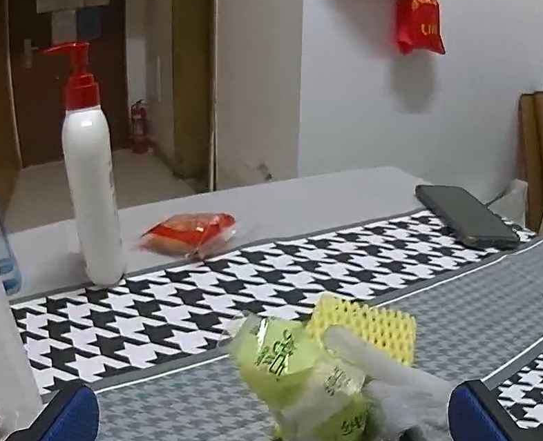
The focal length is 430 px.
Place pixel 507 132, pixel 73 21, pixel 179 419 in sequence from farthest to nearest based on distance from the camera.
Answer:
1. pixel 73 21
2. pixel 507 132
3. pixel 179 419

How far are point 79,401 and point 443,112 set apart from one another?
185.6 centimetres

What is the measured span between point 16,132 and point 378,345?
3.87m

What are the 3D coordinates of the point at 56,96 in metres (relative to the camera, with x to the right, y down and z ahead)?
(-1.868, -1.127, 3.288)

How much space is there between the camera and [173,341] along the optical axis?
0.28 metres

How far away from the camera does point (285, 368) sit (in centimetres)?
14.9

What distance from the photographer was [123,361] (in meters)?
0.26

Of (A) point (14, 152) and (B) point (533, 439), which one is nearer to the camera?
(B) point (533, 439)

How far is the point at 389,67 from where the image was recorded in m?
1.49

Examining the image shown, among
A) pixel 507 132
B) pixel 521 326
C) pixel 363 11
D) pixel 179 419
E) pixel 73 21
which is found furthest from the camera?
pixel 73 21

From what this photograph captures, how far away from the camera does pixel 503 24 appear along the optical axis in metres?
1.68

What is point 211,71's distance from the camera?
2104 millimetres

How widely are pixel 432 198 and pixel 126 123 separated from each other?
142.44 inches

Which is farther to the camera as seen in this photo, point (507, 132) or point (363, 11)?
point (507, 132)

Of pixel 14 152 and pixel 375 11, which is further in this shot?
pixel 14 152

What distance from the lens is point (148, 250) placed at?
0.40m

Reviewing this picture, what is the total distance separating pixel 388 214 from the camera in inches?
19.38

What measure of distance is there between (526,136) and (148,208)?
215.6cm

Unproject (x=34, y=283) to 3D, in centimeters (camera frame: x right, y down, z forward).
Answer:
(-21.6, 5.3, 34.1)

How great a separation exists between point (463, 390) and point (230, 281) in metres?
0.27

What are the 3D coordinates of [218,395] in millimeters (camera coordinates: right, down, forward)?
(-32, 104, 236)

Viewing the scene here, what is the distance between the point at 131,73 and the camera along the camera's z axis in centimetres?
351.8

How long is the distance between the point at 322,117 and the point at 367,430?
137.5cm
